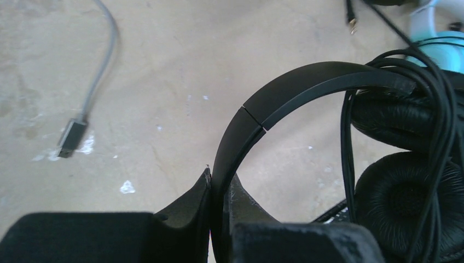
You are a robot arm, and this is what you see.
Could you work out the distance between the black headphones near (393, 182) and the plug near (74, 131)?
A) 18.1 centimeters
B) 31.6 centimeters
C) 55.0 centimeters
B
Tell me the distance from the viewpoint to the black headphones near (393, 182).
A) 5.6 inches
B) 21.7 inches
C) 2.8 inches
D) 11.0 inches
A
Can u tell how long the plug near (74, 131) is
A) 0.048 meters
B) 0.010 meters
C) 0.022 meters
A
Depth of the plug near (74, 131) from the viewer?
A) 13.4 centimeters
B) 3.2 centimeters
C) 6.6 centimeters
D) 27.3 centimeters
D
